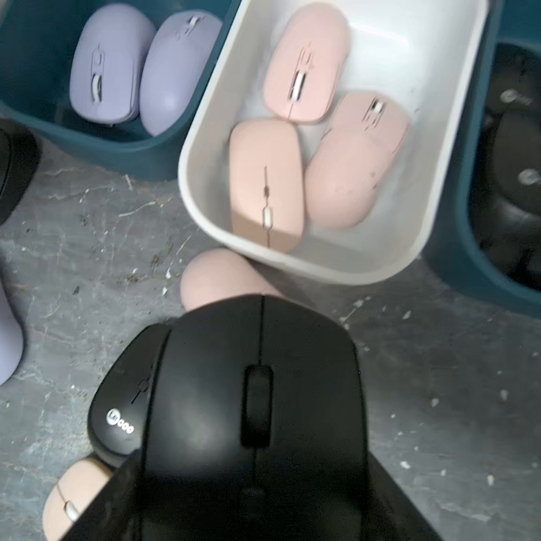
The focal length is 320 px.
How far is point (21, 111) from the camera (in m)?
0.240
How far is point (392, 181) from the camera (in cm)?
24.8
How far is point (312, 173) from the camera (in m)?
0.239
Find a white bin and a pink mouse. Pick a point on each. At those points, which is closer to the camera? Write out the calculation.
White bin: pixel (417, 40), depth ≈ 26.2 cm
Pink mouse: pixel (363, 138), depth ≈ 22.7 cm
Depths: 22.7 < 26.2
Closer: pink mouse
